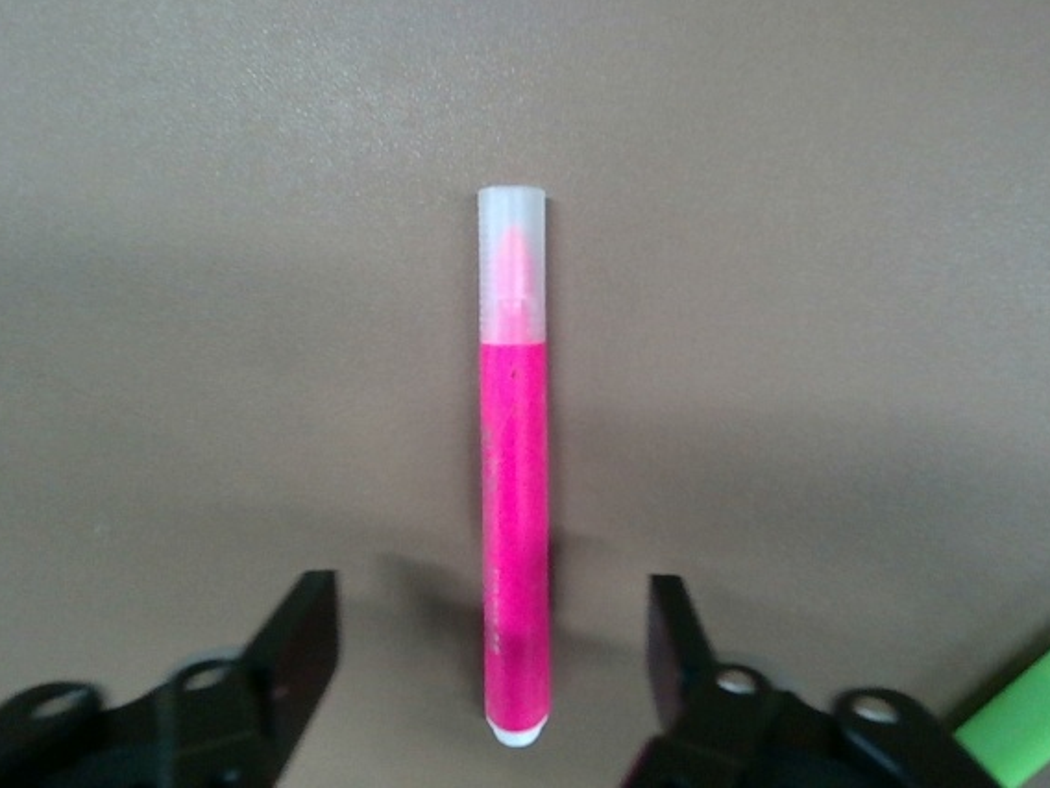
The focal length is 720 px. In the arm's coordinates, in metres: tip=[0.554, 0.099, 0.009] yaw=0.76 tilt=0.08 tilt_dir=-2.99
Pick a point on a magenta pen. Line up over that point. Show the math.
Magenta pen: at (514, 492)
Spot straight below the gripper: (501, 600)
Gap right in the picture ≈ 0.004 m
Gap up in the picture ≈ 0.026 m
Picture right, in the arm's axes = (cos(yaw), sin(yaw)) = (cos(0.76), sin(0.76)) = (0.725, 0.689)
Picture up, in the arm's axes = (-sin(yaw), cos(yaw)) = (-0.689, 0.725)
Move = gap right × picture right + gap up × picture up = 0.004 × (0.725, 0.689) + 0.026 × (-0.689, 0.725) = (-0.015, 0.022) m
New position = tip + move = (0.554, 0.099) + (-0.015, 0.022) = (0.539, 0.121) m
Distance to move = √((-0.015)² + 0.022²) = 0.027 m
Lined up before the move (within 0.02 m)? 0.027 ≥ 0.02, so no
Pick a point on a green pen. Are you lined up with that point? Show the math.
Green pen: at (1045, 703)
Spot straight below the gripper: (501, 600)
Gap right in the picture ≈ 0.127 m
Gap up in the picture ≈ -0.024 m
Picture right, in the arm's axes = (cos(yaw), sin(yaw)) = (cos(0.76), sin(0.76)) = (0.725, 0.689)
Picture up, in the arm's axes = (-sin(yaw), cos(yaw)) = (-0.689, 0.725)
Move = gap right × picture right + gap up × picture up = 0.127 × (0.725, 0.689) + (-0.024) × (-0.689, 0.725) = (0.109, 0.070) m
New position = tip + move = (0.554, 0.099) + (0.109, 0.070) = (0.663, 0.169) m
Distance to move = √(0.109² + 0.070²) = 0.130 m
Lined up (within 0.02 m)? 0.130 ≥ 0.02, so no
